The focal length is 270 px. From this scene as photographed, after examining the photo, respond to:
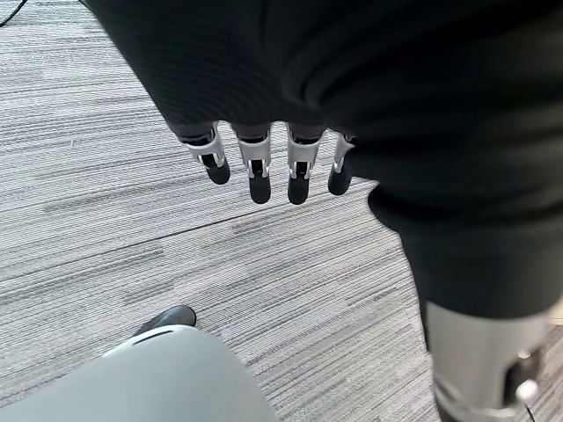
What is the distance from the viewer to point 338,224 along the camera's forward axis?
2.102 feet

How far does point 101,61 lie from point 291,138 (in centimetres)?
65.2

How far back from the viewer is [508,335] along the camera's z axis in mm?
60

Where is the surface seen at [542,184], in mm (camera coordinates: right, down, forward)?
(45, -8, 49)

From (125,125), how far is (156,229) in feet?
0.741

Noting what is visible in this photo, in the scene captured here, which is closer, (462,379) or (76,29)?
(462,379)

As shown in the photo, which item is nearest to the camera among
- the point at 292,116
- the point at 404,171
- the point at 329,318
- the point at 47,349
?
the point at 404,171

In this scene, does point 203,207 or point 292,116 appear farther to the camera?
point 203,207

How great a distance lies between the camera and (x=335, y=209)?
64.6 cm

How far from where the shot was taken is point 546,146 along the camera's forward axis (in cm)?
4.4

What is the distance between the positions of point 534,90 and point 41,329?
616mm

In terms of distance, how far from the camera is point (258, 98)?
7.6cm

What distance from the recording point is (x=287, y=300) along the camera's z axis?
0.560 m

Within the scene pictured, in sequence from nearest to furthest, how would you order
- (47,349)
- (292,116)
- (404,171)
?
1. (404,171)
2. (292,116)
3. (47,349)

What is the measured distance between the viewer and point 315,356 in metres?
0.557

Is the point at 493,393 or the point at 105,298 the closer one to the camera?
the point at 493,393

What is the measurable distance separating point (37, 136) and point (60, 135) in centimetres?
3.6

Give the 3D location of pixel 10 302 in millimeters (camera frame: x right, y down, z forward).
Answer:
(-441, 121, 434)

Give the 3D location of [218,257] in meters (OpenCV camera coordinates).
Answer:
(-0.136, 0.060, 0.543)

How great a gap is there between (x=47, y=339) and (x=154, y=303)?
0.529ft

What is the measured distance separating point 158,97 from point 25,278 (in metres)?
0.551

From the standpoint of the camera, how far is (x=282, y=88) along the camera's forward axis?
0.065m

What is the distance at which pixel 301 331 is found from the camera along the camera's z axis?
55.8 centimetres
